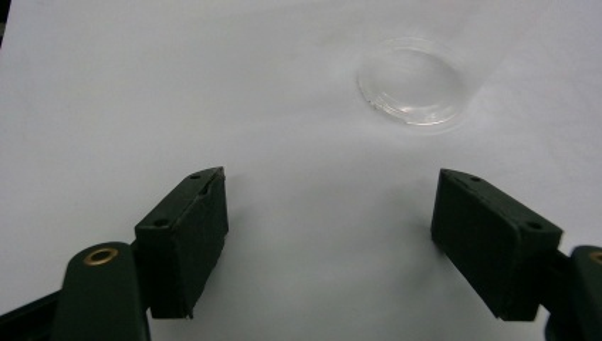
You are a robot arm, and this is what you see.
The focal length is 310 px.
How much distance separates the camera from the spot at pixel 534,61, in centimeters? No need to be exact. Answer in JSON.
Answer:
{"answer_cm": 15}
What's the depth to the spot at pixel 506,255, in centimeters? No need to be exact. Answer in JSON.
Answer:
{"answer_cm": 6}
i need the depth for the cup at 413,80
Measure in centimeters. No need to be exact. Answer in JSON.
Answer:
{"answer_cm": 14}
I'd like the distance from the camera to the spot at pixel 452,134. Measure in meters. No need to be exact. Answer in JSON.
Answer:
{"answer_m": 0.13}
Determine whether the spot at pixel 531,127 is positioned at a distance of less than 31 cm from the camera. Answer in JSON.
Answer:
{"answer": true}
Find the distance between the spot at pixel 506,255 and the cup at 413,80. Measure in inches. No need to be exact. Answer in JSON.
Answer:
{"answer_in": 4}
